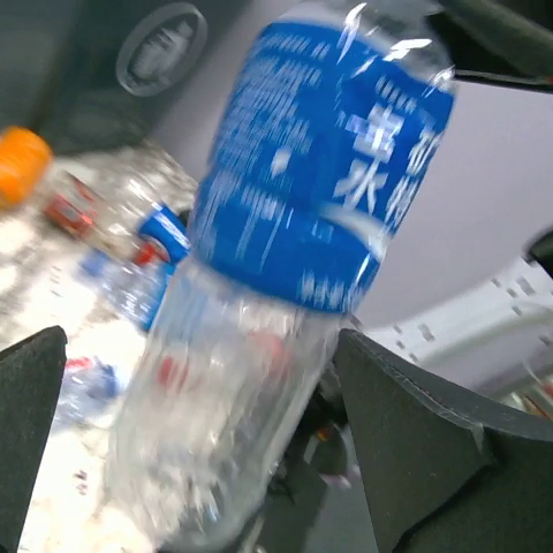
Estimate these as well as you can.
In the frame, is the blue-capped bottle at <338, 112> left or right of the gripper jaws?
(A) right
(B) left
A
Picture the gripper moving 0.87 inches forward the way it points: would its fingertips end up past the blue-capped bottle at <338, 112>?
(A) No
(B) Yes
A
